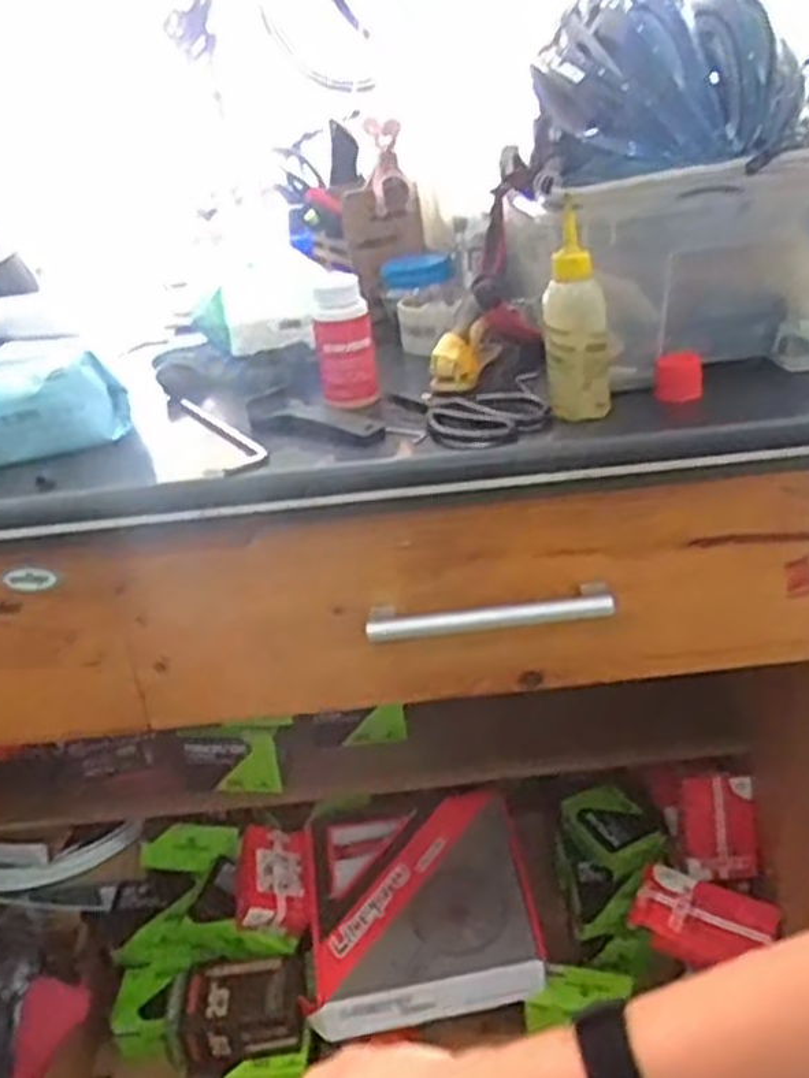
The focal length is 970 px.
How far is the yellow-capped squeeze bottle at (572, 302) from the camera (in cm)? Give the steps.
Opposite edges: (566, 207), (589, 422)
Real span ≈ 14.8 cm
Span in the image = sqrt((589 - 566)^2 + (422 - 207)^2) = 216 px
Depth = focal length * real span / span in the image = 970 * 14.8 / 216 = 66.5 cm
